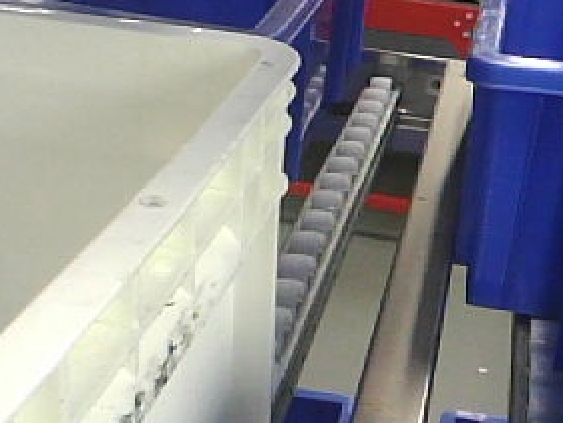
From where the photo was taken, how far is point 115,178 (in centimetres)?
42.3

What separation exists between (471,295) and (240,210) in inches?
14.19

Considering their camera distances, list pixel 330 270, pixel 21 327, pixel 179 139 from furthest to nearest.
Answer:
pixel 330 270 → pixel 179 139 → pixel 21 327

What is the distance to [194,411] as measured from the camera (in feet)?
1.028

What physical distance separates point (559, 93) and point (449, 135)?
0.304 metres

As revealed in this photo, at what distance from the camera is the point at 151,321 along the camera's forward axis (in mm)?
250

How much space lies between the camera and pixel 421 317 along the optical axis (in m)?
0.621

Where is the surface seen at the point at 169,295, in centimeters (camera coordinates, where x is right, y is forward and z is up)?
(-2.9, 26.3, -2.2)

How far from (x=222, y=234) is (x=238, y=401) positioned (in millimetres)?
93

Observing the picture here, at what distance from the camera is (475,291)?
648 millimetres

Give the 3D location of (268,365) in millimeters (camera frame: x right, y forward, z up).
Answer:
(-5, 408, -64)

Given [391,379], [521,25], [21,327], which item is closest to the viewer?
[21,327]

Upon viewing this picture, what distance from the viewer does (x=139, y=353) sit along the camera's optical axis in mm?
245

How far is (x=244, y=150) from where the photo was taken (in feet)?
1.023

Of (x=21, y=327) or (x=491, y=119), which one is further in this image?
(x=491, y=119)

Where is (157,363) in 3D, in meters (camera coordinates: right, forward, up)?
(-0.032, 0.262, -0.040)

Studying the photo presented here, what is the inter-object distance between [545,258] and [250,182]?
35.5 centimetres

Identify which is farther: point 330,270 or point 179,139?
point 330,270

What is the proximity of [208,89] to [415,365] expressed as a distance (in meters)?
0.248

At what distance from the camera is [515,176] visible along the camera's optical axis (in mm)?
615

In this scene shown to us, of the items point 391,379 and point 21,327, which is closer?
point 21,327

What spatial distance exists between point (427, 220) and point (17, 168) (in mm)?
370

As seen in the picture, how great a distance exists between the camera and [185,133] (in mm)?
405
